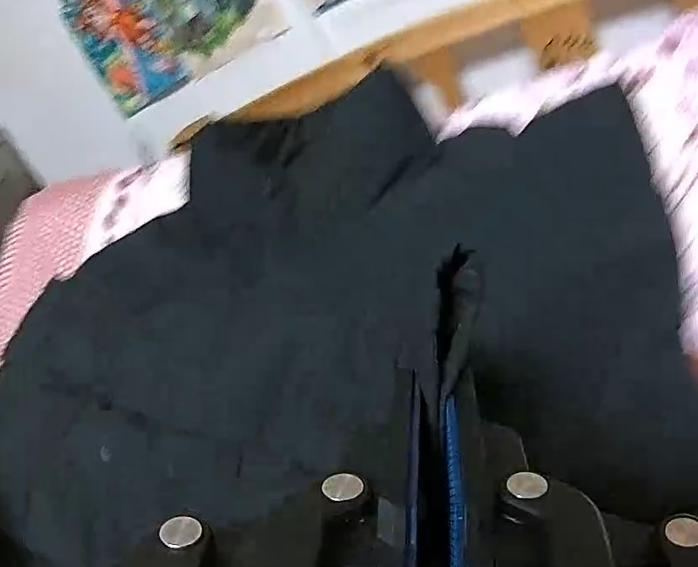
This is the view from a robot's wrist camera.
Please compute the straight-line distance between the surface at [45, 68] and the surface at [642, 291]. A rough figure will do.
139cm.

Camera distance of the surface at [45, 68]? A rough figure will do.
110cm.

How far is the surface at [170, 261] from where the picture was taken? A rough figure will do.
43cm.

